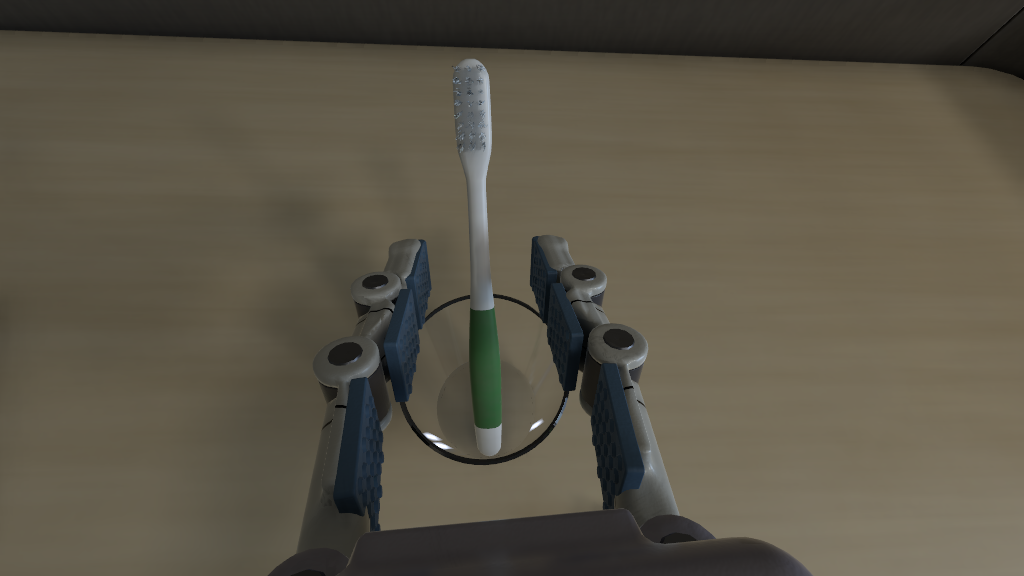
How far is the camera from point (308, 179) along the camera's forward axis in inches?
12.29

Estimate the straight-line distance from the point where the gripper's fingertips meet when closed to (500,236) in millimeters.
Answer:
161

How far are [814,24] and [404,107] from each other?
424mm

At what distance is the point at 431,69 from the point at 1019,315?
52.4 centimetres

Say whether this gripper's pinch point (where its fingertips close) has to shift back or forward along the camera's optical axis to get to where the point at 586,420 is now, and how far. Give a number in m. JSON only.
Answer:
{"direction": "forward", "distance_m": 0.097}

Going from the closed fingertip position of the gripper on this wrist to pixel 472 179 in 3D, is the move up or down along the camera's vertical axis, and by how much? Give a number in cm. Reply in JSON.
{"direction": "up", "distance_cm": 4.1}

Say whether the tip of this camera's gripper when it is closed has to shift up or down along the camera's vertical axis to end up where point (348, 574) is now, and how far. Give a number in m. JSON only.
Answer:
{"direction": "down", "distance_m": 0.035}

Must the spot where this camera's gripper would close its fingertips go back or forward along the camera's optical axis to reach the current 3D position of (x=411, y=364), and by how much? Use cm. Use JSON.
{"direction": "back", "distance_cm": 2.9}

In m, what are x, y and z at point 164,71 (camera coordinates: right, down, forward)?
(-0.327, -0.204, 0.363)

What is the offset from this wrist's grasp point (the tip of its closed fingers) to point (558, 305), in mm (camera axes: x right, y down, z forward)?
(25, 6, -26)

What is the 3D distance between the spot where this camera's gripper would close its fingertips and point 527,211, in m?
0.181

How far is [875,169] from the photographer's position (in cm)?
35.0

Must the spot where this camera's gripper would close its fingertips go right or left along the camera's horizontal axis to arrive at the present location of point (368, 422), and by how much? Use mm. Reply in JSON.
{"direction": "left", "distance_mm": 20}

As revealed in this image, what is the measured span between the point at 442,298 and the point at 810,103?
41.7 cm

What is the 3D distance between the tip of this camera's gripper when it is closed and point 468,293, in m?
0.134

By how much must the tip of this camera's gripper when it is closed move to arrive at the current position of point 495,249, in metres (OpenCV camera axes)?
(-0.001, -0.029, 0.150)

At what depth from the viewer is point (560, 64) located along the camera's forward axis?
0.398 metres

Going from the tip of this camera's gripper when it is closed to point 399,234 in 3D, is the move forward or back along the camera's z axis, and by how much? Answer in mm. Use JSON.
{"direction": "forward", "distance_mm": 152}

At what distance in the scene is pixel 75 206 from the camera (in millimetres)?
289

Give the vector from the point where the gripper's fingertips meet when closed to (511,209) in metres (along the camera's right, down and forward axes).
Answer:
(0.010, -0.062, 0.169)
